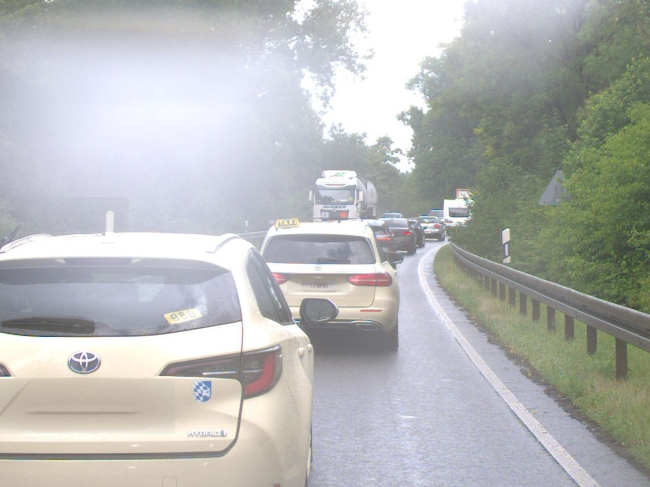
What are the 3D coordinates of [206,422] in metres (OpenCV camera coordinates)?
(-0.46, 0.69, 6.75)

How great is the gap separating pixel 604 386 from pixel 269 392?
25.9 ft

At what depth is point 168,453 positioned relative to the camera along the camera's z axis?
6724 mm

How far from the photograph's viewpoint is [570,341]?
19198 mm

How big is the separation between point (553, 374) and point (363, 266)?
3.24 meters

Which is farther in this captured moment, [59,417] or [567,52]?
[567,52]

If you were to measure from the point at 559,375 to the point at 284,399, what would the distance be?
9.21 meters

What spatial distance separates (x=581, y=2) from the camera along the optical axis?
176ft

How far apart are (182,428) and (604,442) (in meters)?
5.71

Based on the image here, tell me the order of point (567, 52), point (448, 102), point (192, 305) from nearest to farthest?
1. point (192, 305)
2. point (567, 52)
3. point (448, 102)

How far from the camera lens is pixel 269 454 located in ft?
22.3

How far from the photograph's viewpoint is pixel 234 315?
6.90m

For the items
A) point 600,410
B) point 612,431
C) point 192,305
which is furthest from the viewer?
point 600,410

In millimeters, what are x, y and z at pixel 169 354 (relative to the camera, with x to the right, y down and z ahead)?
(-606, 429, 6762)

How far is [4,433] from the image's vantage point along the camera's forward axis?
6.74m

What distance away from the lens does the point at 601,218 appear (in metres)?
31.0

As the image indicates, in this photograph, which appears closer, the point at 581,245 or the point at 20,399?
the point at 20,399

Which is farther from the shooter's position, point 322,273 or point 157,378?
point 322,273

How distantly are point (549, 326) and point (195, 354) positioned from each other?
15304 mm

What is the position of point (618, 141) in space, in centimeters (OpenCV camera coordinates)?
(619, -214, 3647)

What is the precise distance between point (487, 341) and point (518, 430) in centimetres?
876

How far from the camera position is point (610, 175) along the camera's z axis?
34.5 meters

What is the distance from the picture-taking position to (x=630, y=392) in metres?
14.1
